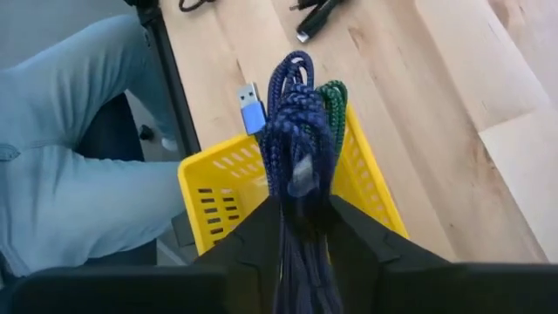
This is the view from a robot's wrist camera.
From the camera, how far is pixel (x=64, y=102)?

62.6 cm

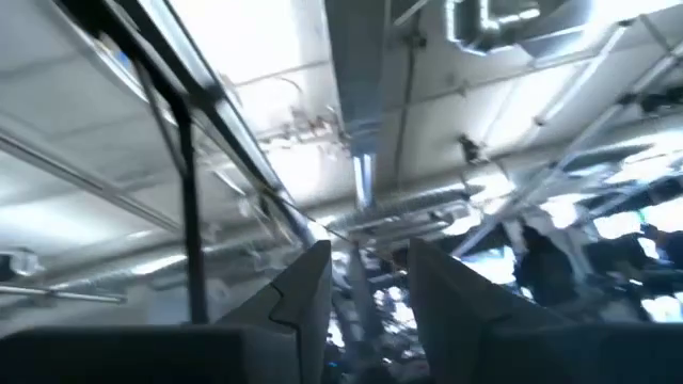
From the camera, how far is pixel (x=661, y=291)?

389.0 cm

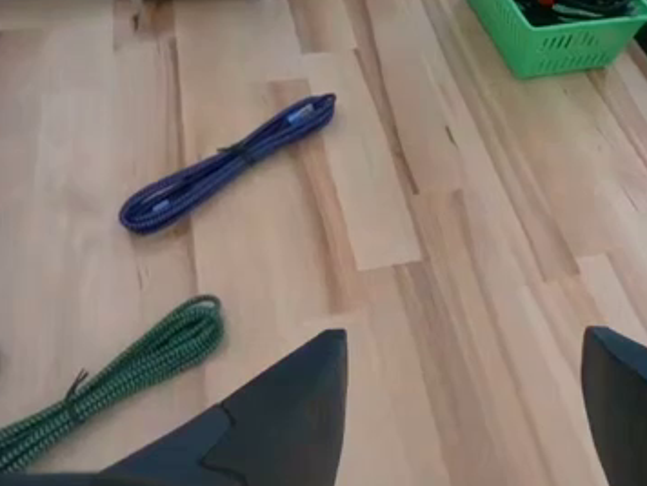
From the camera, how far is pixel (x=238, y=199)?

39.4 cm

